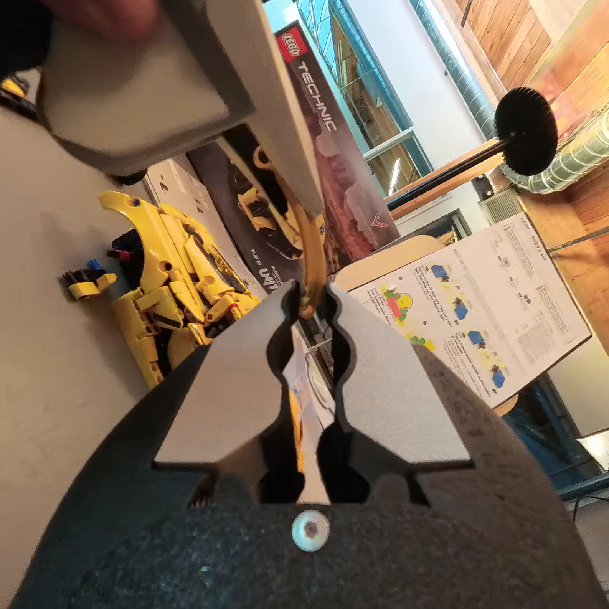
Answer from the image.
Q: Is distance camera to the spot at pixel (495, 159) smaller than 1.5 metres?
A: no
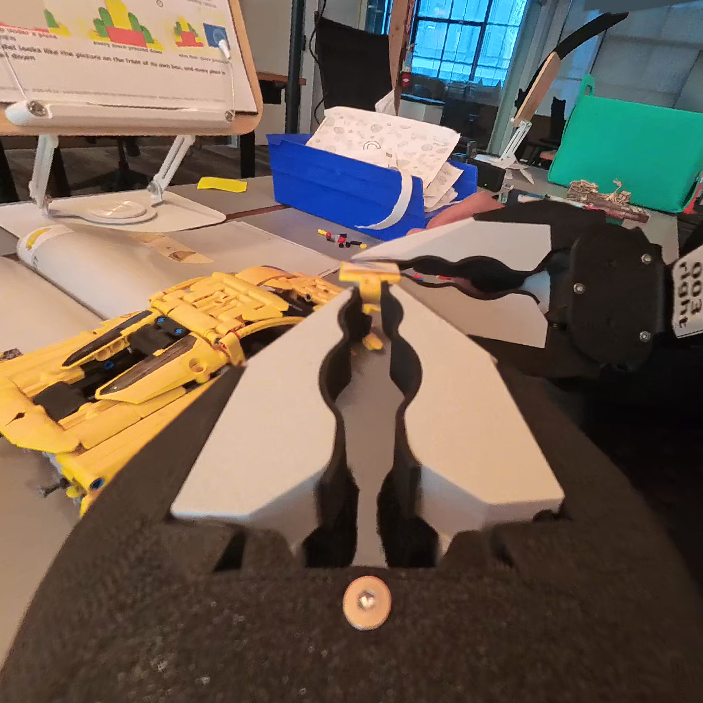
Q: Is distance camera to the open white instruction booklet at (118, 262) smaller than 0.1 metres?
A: no
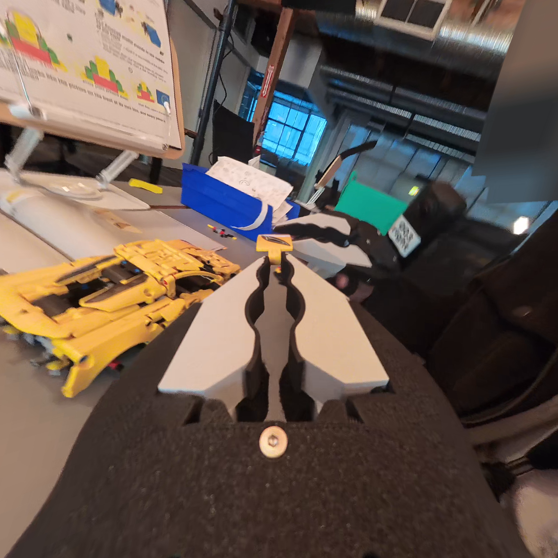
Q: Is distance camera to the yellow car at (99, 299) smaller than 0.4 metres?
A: yes
